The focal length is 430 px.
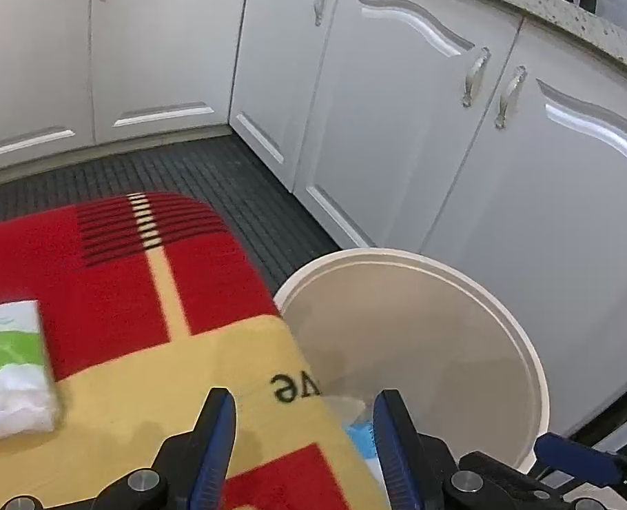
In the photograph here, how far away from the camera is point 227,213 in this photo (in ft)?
3.721

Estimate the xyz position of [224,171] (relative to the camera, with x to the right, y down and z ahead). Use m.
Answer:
(-0.272, -0.259, 1.277)

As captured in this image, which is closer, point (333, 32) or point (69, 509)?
point (69, 509)

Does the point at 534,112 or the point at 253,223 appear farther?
the point at 253,223

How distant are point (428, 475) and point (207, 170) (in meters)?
1.281

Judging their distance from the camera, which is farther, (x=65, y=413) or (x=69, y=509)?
(x=65, y=413)

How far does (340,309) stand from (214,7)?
1083 mm

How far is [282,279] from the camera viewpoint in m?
0.979

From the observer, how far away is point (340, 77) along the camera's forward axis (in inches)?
34.55

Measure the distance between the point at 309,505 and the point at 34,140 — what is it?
129.4cm

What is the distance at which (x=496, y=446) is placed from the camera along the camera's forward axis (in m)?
0.362

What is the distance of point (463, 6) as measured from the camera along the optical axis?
0.575m

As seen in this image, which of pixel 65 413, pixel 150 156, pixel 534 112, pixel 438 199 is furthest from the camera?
pixel 150 156

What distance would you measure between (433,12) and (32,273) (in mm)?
700

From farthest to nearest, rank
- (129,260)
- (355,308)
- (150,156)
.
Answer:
(150,156), (355,308), (129,260)

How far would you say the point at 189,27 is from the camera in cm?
110.0

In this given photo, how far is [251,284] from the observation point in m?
0.267

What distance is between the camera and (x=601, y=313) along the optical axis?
0.505m

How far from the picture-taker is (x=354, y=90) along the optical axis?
0.853 metres

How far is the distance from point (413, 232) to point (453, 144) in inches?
7.94

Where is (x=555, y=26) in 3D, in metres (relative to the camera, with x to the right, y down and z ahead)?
(0.332, -0.326, 0.457)

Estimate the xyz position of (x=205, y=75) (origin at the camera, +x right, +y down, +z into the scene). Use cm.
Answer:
(-33.6, -58.0, 124.4)

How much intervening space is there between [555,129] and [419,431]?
46.1 cm
